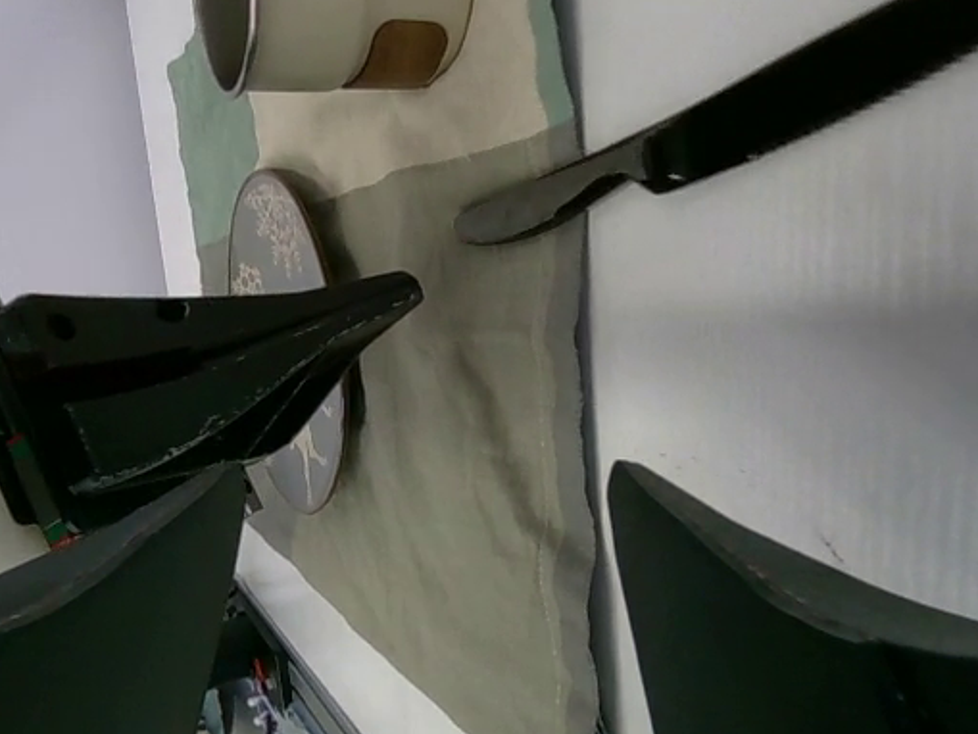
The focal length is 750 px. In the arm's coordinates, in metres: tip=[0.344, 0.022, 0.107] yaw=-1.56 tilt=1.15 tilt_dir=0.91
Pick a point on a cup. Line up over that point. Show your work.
Cup: at (310, 6)
Spot straight below the gripper: (746, 408)
Offset right in the picture ≈ -0.125 m
Offset up in the picture ≈ 0.111 m
Picture right, in the arm's axes = (cos(yaw), sin(yaw)) = (cos(-1.56), sin(-1.56)) = (0.011, -1.000)
Picture up, in the arm's axes = (-sin(yaw), cos(yaw)) = (1.000, 0.011)
Move = offset right × picture right + offset up × picture up = -0.125 × (0.011, -1.000) + 0.111 × (1.000, 0.011) = (0.110, 0.126) m
Goal = tip + move = (0.344, 0.022) + (0.110, 0.126) = (0.454, 0.148) m
Distance to move = √(0.110² + 0.126²) = 0.167 m
Lined up to begin with (within 0.02 m)? 0.167 ≥ 0.02, so no
